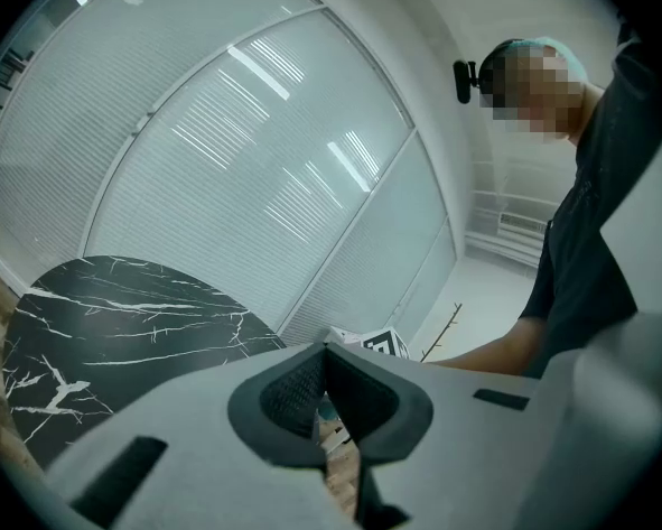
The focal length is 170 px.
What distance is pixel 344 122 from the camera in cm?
76.1

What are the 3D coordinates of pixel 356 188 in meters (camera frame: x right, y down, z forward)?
(0.155, -0.451, 0.945)

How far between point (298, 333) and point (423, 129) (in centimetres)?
184.5

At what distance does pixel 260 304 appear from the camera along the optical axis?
0.84m

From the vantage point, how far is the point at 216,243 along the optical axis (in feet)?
2.09

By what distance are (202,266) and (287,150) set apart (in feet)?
2.12

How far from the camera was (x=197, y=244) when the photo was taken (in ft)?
1.94

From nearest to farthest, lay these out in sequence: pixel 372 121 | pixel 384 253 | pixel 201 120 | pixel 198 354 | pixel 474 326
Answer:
1. pixel 198 354
2. pixel 201 120
3. pixel 372 121
4. pixel 384 253
5. pixel 474 326

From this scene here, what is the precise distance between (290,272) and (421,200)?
126.0 centimetres

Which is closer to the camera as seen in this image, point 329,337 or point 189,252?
point 189,252

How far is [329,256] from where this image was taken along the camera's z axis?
0.98 m

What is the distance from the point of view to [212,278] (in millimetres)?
665

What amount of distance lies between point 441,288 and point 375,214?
191.0cm

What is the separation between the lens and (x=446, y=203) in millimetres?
1572

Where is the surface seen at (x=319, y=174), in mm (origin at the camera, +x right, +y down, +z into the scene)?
(-54, -463, 796)

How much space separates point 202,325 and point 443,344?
103.65 inches

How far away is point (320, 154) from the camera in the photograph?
2.495 feet

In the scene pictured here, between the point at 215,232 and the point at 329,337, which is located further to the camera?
the point at 329,337

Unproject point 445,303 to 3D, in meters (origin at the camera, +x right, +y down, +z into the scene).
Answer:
(1.668, 0.563, 2.202)

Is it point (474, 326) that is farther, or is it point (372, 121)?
point (474, 326)

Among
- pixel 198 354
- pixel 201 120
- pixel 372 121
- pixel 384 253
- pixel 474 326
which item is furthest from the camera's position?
pixel 474 326

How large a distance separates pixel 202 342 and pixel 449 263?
273.0 centimetres

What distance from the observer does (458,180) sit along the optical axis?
5.303ft
